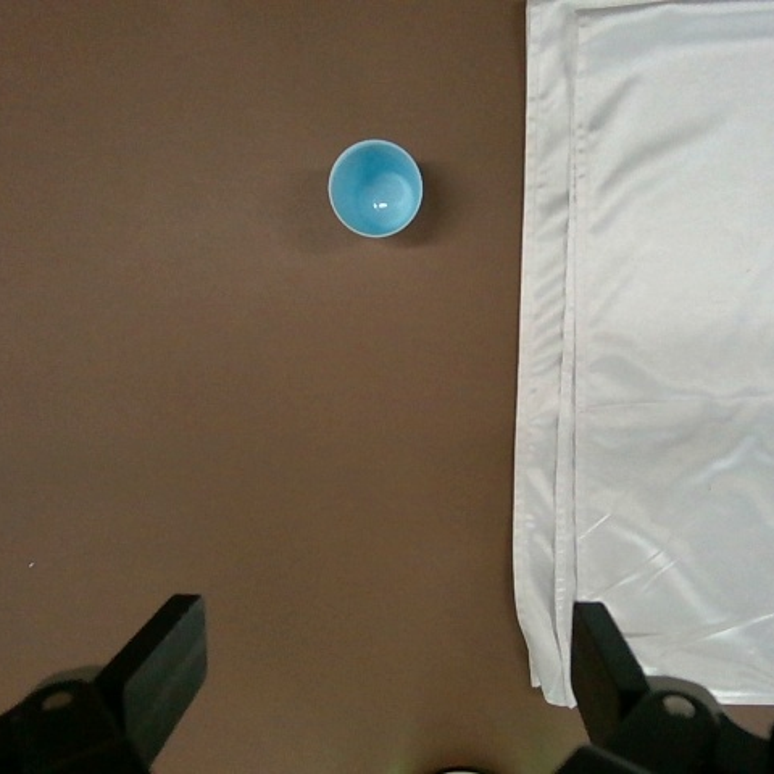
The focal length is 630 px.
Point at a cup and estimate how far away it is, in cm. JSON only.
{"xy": [376, 186], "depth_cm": 56.7}
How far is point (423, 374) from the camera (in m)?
0.61
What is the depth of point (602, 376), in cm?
60.3
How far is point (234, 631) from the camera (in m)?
0.67
